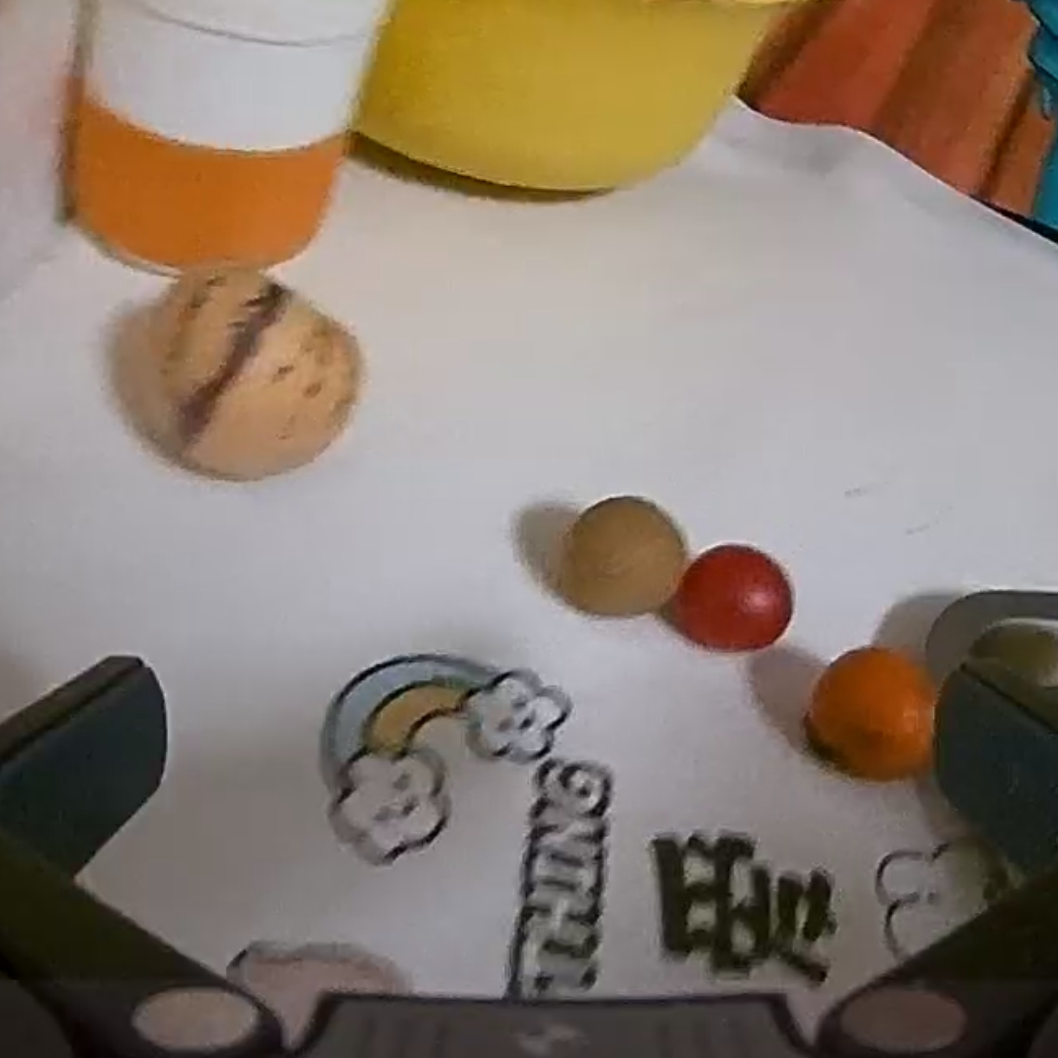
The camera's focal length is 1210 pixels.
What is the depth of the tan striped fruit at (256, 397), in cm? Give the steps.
Physical span ≈ 4.9 cm
Endpoints: (164, 292), (313, 462)
Span in pixels = √((313 - 164)² + (462 - 292)²) = 226 px
Distance from the camera = focal length × physical span / span in pixels = 1210 × 4.9 / 226 = 26.2 cm
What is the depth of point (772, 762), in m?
0.243
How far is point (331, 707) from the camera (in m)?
0.223
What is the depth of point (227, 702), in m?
0.216
